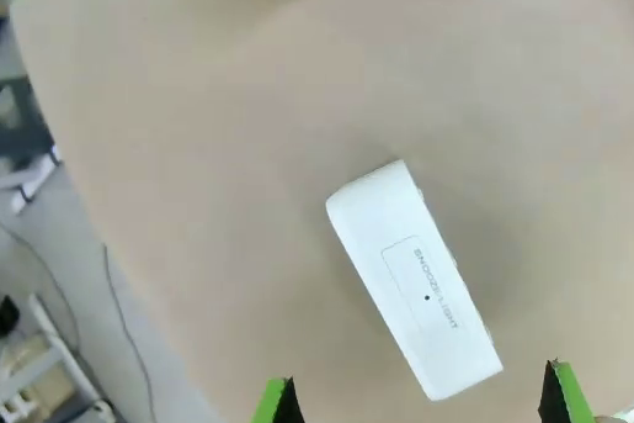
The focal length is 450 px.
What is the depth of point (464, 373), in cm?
24.1
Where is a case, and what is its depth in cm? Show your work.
Location: (415, 276)
Endpoints: (360, 177), (466, 389)
Span in the image = √((466 - 360)² + (389 - 177)²) = 237 px
Physical span ≈ 13.2 cm
Depth = focal length · physical span / span in the image = 450 · 13.2 / 237 = 25.1 cm
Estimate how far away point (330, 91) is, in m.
0.279
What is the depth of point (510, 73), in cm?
26.7
